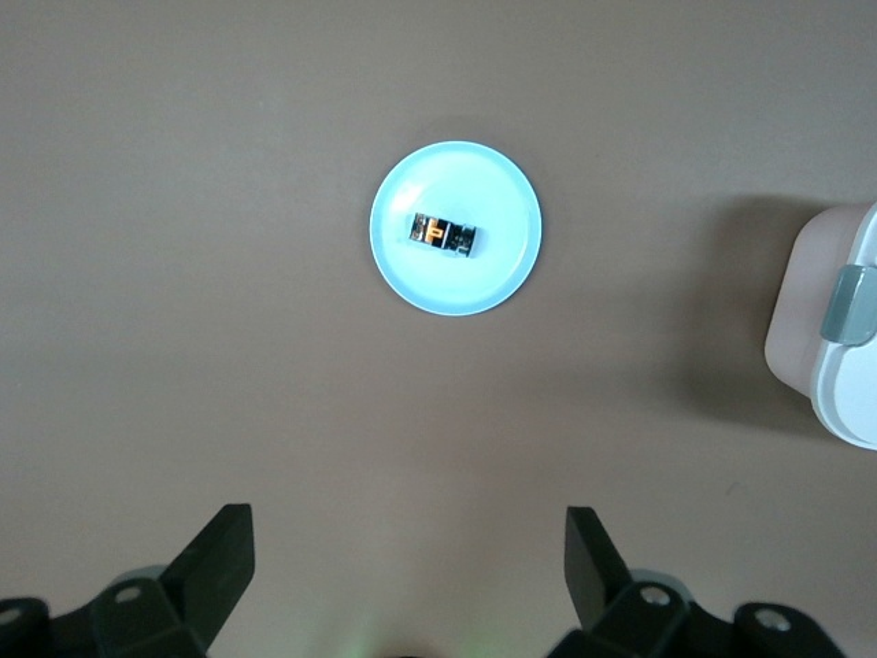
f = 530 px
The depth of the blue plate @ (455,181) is 57.4 cm.
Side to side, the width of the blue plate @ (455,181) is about 18.4 cm.
